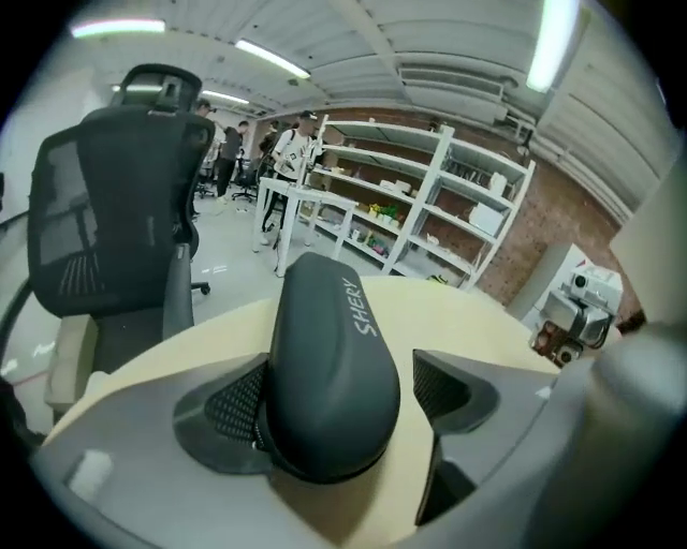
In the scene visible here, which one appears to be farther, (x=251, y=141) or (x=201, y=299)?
(x=251, y=141)

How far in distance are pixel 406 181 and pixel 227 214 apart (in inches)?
106.32

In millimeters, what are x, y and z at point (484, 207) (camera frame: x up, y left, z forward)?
(643, -1396, 1220)

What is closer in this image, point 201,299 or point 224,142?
point 201,299

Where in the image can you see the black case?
(327, 343)

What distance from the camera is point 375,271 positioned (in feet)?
6.604

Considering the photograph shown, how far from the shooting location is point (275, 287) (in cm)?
120.5

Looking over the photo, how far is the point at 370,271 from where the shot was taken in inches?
77.98

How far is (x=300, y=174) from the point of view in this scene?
3.377ft

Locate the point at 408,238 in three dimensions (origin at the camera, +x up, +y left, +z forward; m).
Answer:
(0.402, -0.775, 1.793)

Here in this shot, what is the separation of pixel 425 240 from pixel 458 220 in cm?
51.4

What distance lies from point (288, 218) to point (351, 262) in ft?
3.579

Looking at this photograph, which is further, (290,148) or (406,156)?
(406,156)

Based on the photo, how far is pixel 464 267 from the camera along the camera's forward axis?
5.180ft

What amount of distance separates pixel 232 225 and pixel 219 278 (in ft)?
3.757

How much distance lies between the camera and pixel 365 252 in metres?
2.199

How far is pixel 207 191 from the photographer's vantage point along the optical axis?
2628mm

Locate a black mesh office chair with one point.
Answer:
[107,236]

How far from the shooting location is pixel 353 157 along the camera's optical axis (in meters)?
2.237
